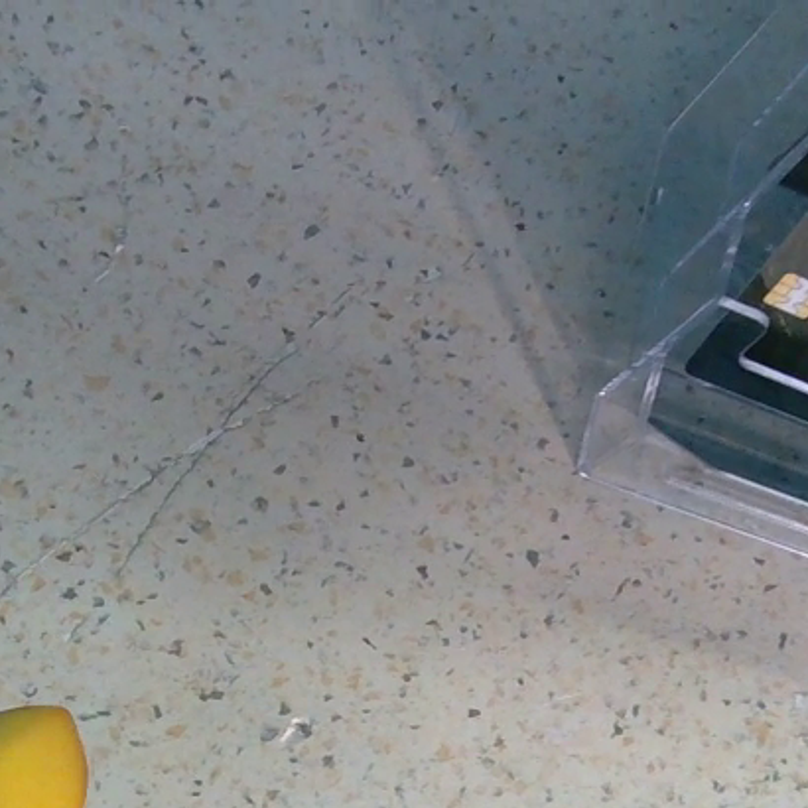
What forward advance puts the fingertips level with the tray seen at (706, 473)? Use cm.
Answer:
11.6
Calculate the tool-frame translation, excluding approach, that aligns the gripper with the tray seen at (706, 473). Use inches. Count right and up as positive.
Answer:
2.6, -0.8
